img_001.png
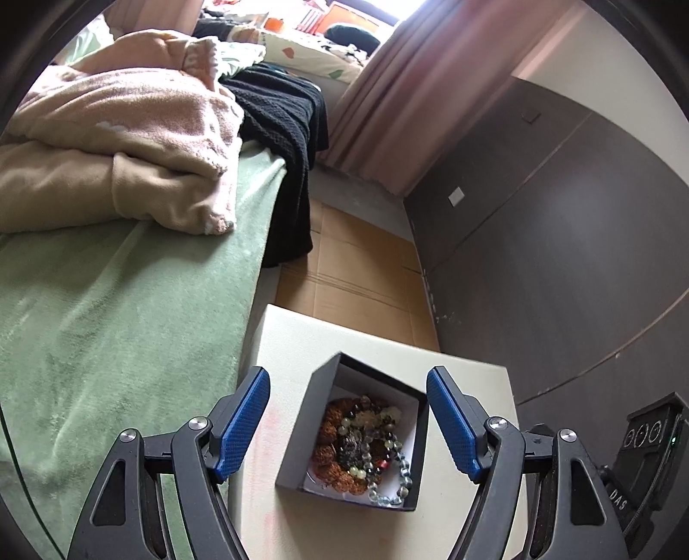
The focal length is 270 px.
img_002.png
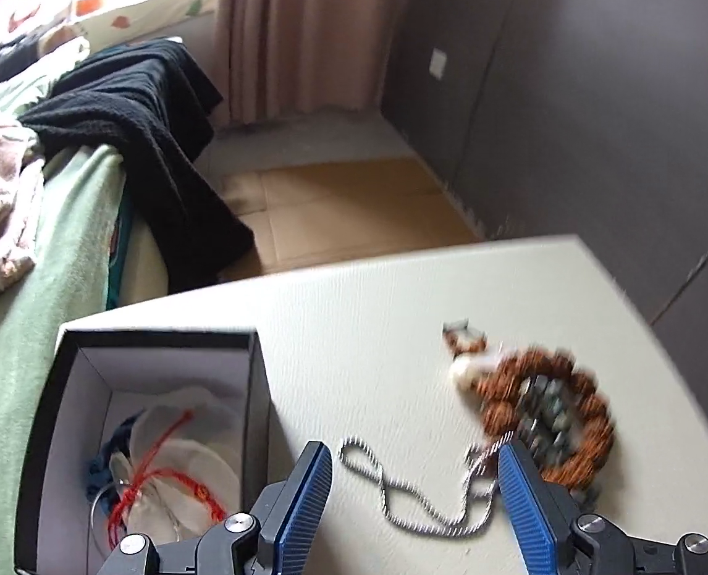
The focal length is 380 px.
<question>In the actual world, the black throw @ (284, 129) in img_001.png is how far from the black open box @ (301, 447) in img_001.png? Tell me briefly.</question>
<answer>roughly 0.549 meters</answer>
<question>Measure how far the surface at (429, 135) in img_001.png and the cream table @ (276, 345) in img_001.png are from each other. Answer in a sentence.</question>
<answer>It's about 1.468 meters.</answer>
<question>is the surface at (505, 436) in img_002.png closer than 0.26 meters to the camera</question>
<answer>Yep.</answer>
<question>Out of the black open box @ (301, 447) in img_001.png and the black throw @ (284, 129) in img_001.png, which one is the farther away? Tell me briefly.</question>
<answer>Farther: the black throw</answer>
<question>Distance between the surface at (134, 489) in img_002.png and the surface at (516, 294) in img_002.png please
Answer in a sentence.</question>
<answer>It's about 0.267 meters.</answer>
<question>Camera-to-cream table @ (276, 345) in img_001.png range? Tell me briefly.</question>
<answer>0.250 meters or so.</answer>
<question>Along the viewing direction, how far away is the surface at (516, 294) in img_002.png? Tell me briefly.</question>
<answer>About 0.261 meters from the camera.</answer>
